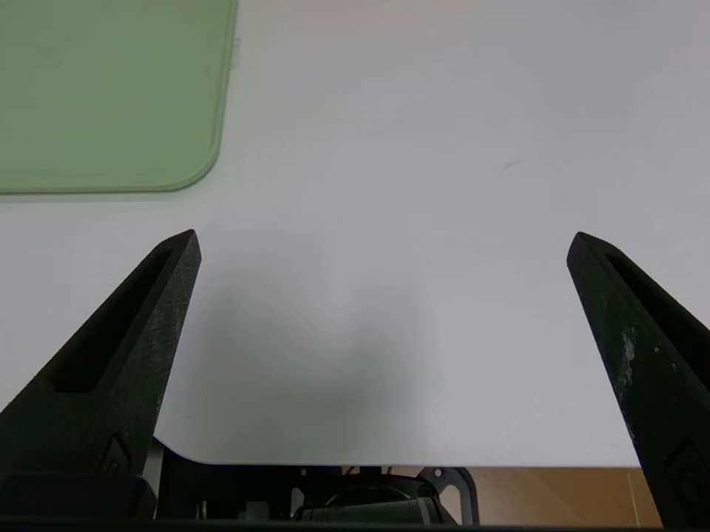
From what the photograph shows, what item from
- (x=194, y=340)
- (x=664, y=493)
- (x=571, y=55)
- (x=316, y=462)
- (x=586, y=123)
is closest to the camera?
(x=664, y=493)

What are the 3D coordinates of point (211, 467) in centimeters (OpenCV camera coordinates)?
(-8.0, 11.2, 26.3)

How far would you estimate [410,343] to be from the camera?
0.930 feet

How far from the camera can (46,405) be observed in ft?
0.222

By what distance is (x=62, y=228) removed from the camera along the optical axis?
12.25 inches

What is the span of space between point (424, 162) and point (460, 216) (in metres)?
0.046

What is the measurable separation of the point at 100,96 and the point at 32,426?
350 millimetres

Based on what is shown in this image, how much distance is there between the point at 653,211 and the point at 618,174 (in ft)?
0.106

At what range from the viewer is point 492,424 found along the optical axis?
267 mm

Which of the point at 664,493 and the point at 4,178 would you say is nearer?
the point at 664,493

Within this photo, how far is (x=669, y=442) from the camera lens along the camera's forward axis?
0.079 meters

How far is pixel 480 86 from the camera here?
1.149 feet

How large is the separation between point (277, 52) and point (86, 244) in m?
0.197

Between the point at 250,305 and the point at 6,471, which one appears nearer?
the point at 6,471

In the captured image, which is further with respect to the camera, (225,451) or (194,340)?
(194,340)

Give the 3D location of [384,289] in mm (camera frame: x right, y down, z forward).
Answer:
(18, 14, 296)

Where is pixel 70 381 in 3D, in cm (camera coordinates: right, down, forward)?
(-4.6, 1.9, 7.6)

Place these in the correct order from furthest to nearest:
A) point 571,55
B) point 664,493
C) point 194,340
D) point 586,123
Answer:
point 571,55, point 586,123, point 194,340, point 664,493

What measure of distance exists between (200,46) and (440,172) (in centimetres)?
20.8

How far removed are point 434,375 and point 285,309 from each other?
0.316 ft

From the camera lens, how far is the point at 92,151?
331 millimetres

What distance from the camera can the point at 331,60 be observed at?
0.360 m

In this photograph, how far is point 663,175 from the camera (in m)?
0.323
